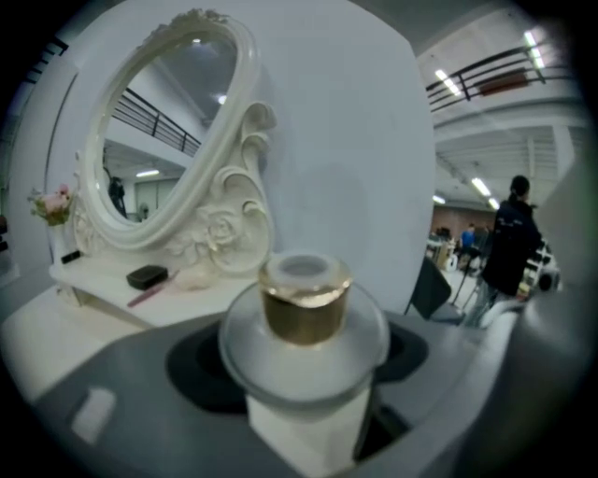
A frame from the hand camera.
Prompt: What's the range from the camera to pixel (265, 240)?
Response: About 24.7 centimetres from the camera.

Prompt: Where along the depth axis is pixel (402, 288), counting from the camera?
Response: Looks like 45.0 centimetres.

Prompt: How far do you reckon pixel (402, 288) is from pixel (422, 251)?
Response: It's about 16.3 centimetres.

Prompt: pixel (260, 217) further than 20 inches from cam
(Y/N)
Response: N.

